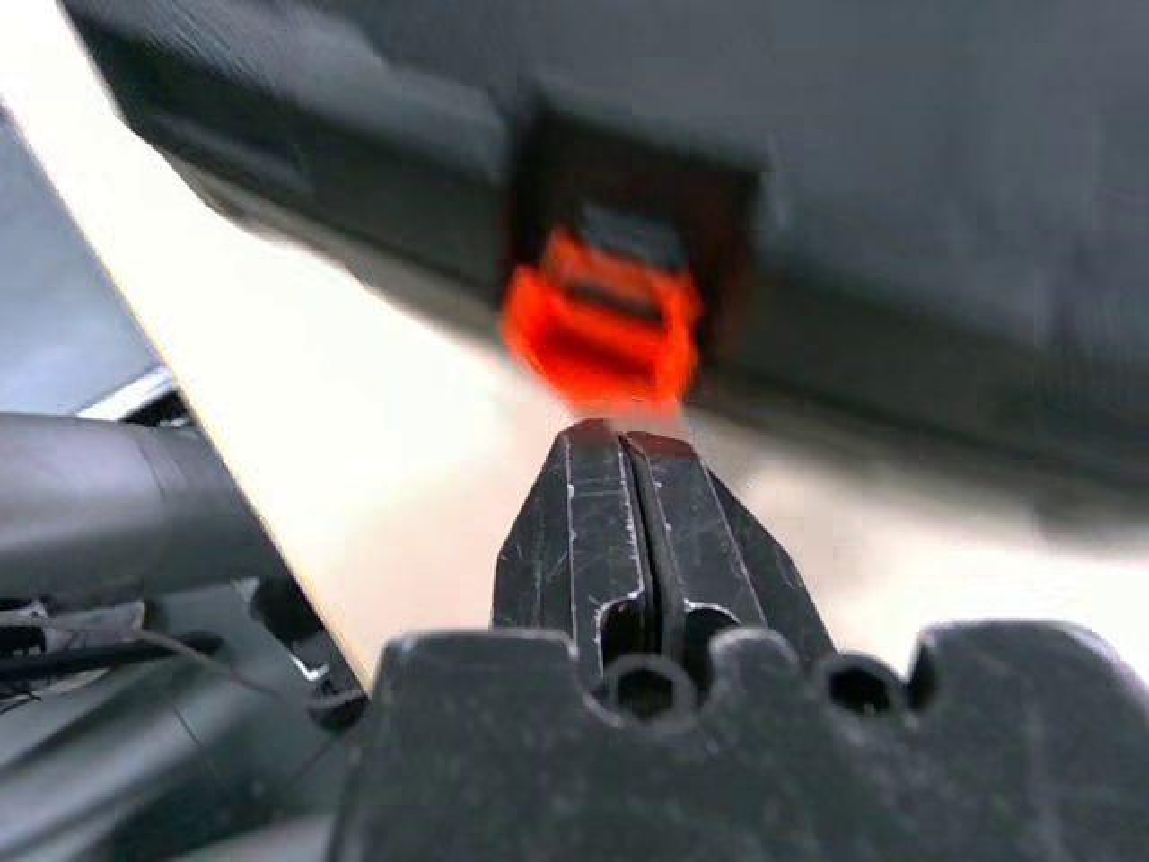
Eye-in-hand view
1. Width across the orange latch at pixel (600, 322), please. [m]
0.032 m
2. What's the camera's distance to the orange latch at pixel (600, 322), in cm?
11.3 cm
